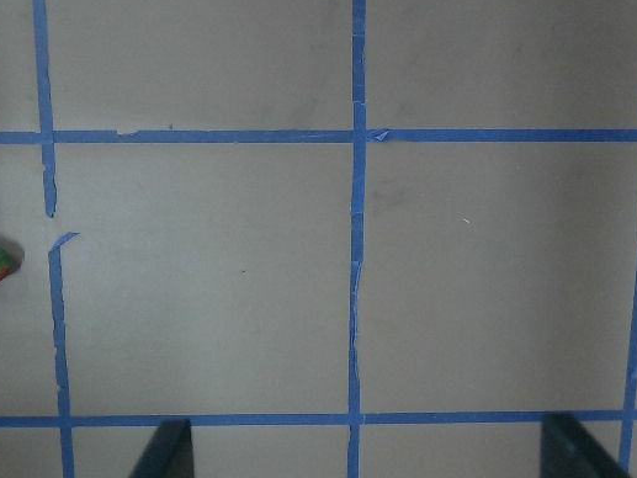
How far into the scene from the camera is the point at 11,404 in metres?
0.488

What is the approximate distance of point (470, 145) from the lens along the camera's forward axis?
452 millimetres

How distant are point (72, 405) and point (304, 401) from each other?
0.197 metres

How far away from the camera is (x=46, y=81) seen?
435 millimetres

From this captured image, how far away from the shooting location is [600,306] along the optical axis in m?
0.481

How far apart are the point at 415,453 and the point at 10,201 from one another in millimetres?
398

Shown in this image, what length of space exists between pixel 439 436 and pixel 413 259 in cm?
16.1

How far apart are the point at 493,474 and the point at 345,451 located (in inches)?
5.25

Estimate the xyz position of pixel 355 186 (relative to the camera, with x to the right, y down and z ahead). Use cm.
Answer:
(3.0, -4.2, 45.7)

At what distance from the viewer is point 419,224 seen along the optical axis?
1.523 feet

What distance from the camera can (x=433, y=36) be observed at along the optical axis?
435mm

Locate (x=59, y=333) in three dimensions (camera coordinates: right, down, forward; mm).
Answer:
(-214, 78, 476)

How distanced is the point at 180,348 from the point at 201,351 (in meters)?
0.018

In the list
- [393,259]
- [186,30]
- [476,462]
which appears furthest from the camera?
[476,462]

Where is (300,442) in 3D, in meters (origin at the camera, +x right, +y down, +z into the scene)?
(-0.016, 0.176, 0.500)

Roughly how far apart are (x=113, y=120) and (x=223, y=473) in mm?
313

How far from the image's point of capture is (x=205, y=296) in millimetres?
472

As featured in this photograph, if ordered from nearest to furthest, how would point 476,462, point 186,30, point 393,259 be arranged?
point 186,30 → point 393,259 → point 476,462

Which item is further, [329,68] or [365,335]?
[365,335]

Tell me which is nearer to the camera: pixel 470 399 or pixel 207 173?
pixel 207 173

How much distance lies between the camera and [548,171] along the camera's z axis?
1.502ft

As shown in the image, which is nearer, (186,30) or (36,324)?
(186,30)

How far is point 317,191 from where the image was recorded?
0.457 metres
